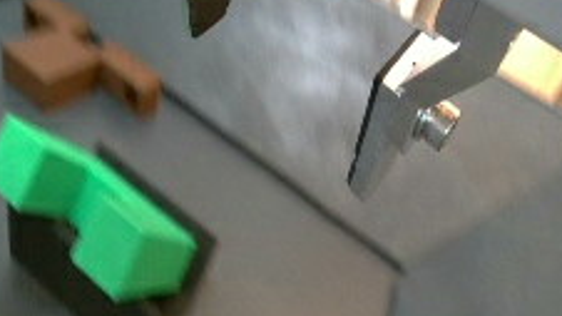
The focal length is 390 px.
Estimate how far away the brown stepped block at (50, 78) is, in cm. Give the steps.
Actual span ~ 7.5 cm
Edges: (50, 31), (50, 108)
Span in pixels = 108 - 31 = 77 px
Distance from the camera = focal length * actual span / span in pixels = 390 * 7.5 / 77 = 38.0 cm
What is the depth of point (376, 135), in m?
0.109
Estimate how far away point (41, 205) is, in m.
0.231
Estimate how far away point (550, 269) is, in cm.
31.6
